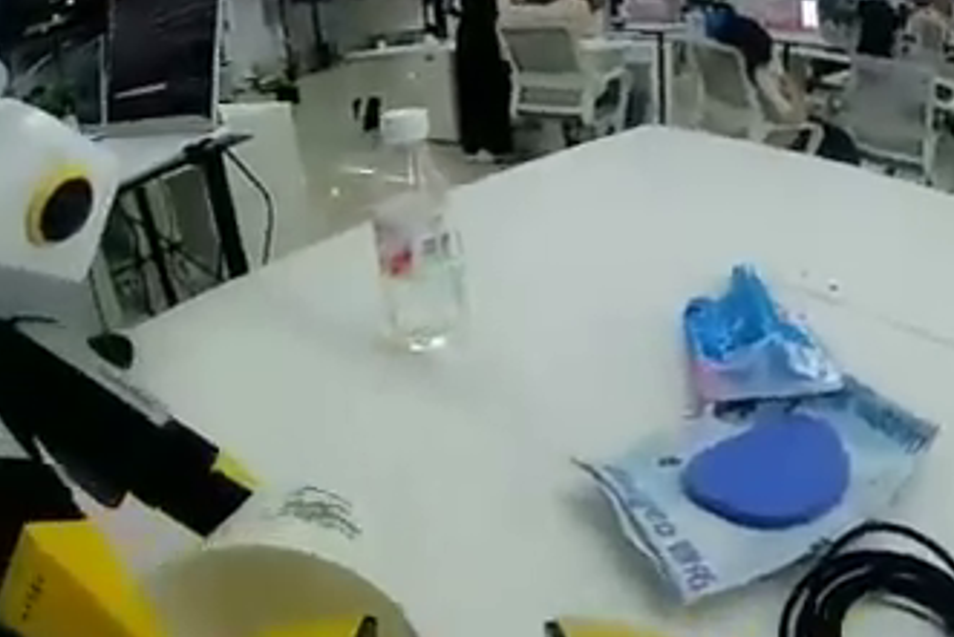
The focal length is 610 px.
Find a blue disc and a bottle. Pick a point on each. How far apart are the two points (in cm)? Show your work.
Blue disc: pixel (773, 474), depth: about 29.7 cm
Bottle: pixel (413, 234), depth: about 40.5 cm
Difference across the image: about 25.0 cm
Depth difference = 40.5 - 29.7 = 10.8 cm
Straight-line distance = sqrt(difference across the image^2 + depth difference^2) = sqrt(25.0^2 + 10.8^2) = 27.2 cm
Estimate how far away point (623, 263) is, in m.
0.576
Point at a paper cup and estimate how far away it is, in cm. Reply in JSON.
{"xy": [298, 551], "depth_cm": 11.2}
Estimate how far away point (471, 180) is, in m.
3.481
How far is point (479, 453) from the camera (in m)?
0.359
